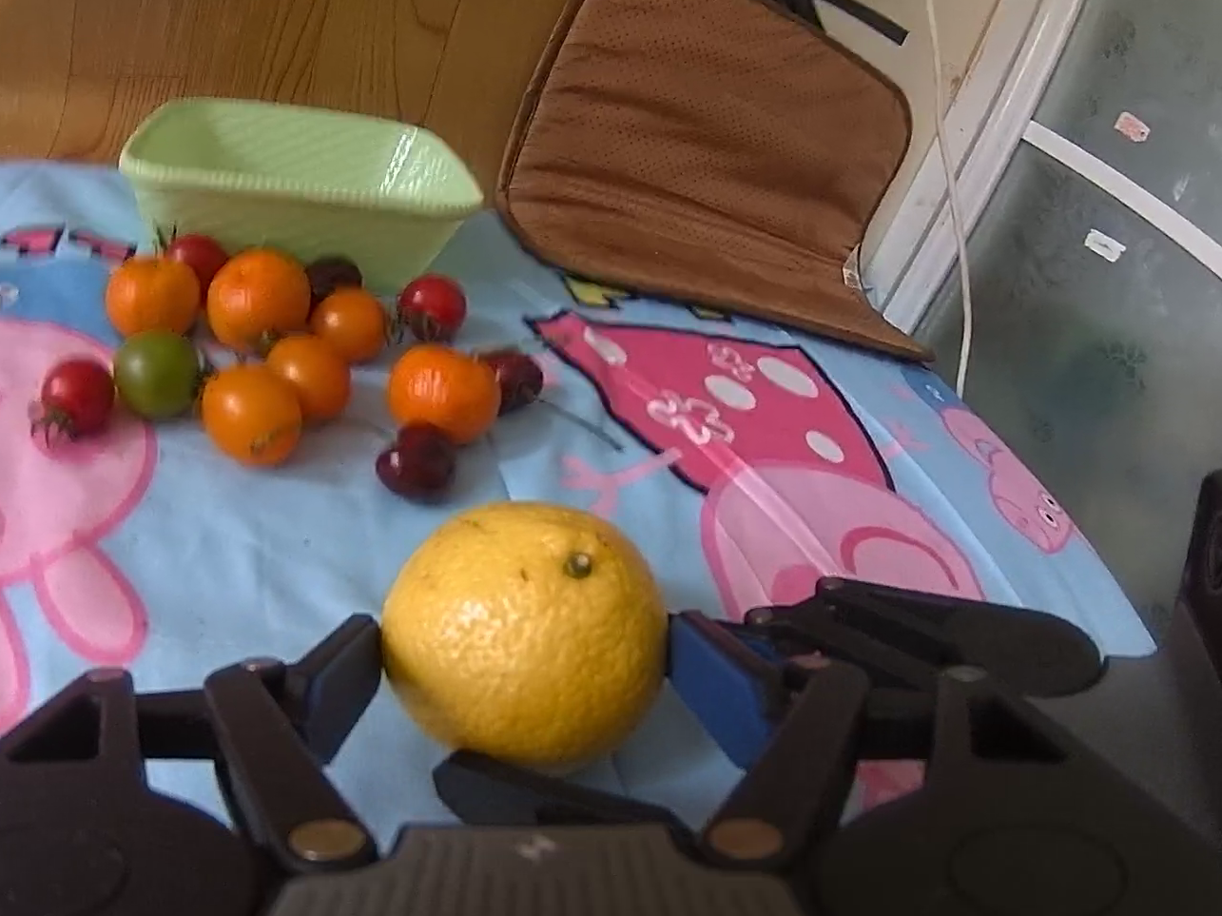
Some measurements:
If a crop mistakenly cut the part of the empty green bowl located at (300,190) out of the photo, which half was kept, left or right? -> right
If someone subtracted the length of the large yellow orange located at (524,633) from the length of the brown cushion located at (709,133) and got a positive number, did they make an error? -> no
Scanned at equal distance, which of the large yellow orange located at (524,633) or the brown cushion located at (709,133) would fill more pixels of a time-of-flight sensor's image? -> the brown cushion
